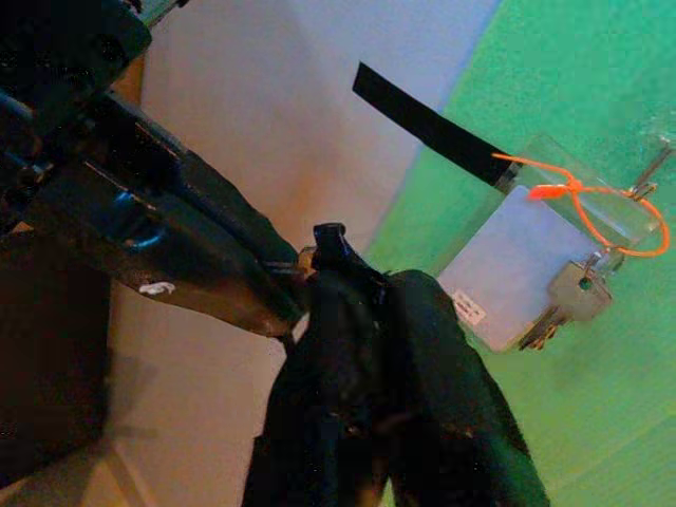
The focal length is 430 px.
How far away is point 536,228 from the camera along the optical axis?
211 millimetres

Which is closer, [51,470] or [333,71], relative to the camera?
[333,71]

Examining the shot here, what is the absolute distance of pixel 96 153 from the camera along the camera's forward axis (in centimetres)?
8.8

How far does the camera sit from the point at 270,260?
10.6 cm

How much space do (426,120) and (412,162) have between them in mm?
25

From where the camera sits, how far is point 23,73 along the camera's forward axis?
73 millimetres

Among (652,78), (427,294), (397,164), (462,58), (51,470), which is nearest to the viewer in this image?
(427,294)

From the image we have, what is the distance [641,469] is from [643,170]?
14.8 cm

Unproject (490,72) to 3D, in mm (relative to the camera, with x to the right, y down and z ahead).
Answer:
(80, -90, 220)

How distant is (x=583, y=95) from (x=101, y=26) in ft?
0.648

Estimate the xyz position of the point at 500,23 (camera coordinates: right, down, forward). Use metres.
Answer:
(0.082, -0.112, 0.213)

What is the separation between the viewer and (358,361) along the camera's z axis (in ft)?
0.212

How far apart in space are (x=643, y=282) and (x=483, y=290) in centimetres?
7.4

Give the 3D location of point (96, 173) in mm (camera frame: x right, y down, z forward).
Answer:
(-48, -15, 85)

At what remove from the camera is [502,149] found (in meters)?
0.224

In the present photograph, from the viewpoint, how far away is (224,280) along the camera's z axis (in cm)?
9.4

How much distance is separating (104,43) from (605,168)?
7.96 inches

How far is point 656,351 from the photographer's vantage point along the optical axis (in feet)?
0.644

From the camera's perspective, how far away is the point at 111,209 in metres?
0.085

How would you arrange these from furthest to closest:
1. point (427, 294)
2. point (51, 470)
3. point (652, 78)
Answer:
point (51, 470), point (652, 78), point (427, 294)

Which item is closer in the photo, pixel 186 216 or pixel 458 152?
pixel 186 216

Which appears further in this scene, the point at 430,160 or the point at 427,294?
the point at 430,160

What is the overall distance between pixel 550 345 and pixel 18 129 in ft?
0.786
